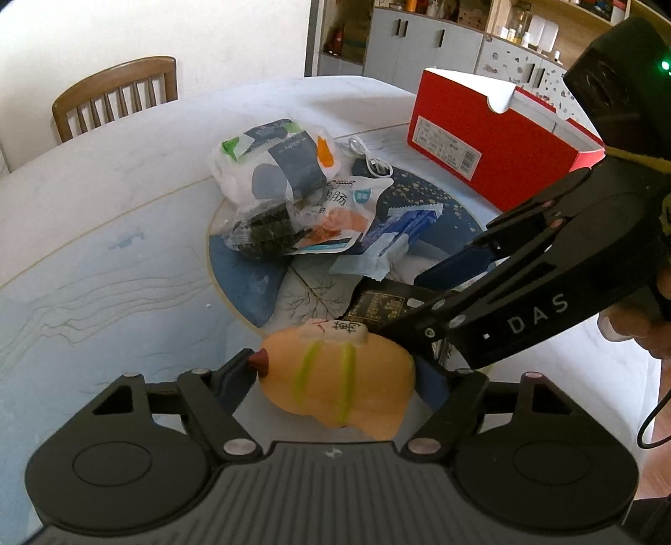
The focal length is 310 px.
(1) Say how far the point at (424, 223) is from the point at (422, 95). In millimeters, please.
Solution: 217 mm
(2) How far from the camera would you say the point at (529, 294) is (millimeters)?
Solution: 81 mm
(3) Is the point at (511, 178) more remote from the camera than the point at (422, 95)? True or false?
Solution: false
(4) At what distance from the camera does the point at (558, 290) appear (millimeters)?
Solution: 75 mm
